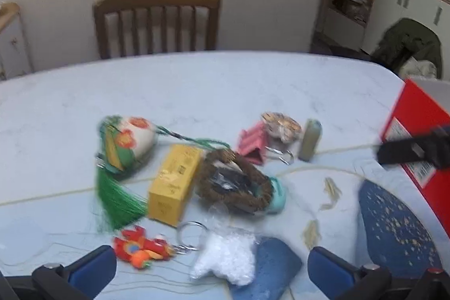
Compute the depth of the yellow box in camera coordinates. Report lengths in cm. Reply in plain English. 26.1 cm.
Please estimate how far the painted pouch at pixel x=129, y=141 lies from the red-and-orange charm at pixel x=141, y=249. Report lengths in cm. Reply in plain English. approx 11.1 cm
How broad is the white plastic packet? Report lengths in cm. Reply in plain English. Somewhere near 4.6 cm.
